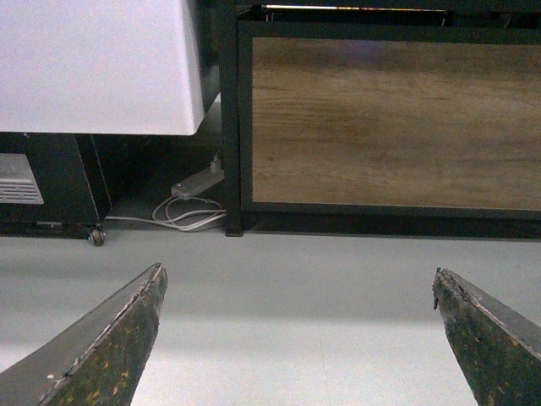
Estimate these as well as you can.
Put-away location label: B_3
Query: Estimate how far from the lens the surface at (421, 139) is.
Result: 83 centimetres
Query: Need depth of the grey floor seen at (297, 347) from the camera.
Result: 72 centimetres
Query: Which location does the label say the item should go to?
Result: The label says it should go to B_3.
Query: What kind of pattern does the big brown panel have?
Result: Wood grain
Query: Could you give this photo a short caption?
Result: A gripper's two fingers reach over a pale floor in front of dark-framed furniture with a wooden panel.
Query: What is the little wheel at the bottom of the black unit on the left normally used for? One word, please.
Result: Rolling
